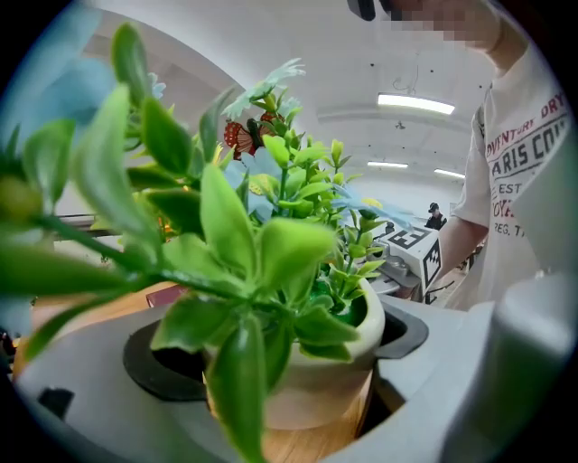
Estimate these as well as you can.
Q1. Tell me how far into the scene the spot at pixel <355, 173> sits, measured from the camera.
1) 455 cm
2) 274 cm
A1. 1)

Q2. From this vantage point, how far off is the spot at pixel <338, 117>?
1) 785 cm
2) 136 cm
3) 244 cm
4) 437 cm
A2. 3)

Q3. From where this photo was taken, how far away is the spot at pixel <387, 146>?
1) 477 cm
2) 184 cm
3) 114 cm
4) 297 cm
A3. 4)

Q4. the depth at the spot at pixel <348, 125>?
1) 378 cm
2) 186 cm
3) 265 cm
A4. 3)

